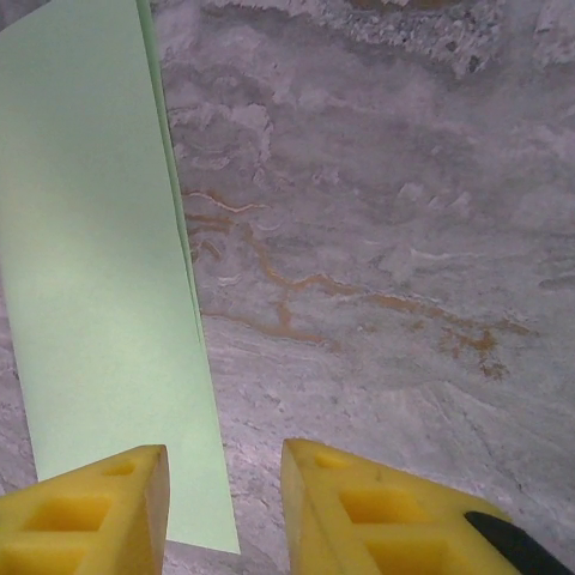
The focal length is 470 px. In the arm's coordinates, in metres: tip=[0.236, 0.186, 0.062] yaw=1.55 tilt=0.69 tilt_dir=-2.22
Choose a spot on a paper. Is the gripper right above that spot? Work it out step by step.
Paper: pixel (68, 110)
Where the gripper would land: (319, 403)
Error right in the image ≈ -0.097 m
Error up in the image ≈ 0.100 m
Image right, in the arm's axes = (cos(yaw), sin(yaw)) = (cos(1.55), sin(1.55)) = (0.021, 1.000)
Image up, in the arm's axes = (-sin(yaw), cos(yaw)) = (-1.000, 0.021)
Move = error right × image right + error up × image up = -0.097 × (0.021, 1.000) + 0.100 × (-1.000, 0.021) = (-0.102, -0.095) m
New position = tip + move = (0.236, 0.186) + (-0.102, -0.095) = (0.134, 0.091) m
Length of the move = √((-0.102)² + (-0.095)²) = 0.139 m
Lined up (within 0.02 m)? 0.139 ≥ 0.02, so no
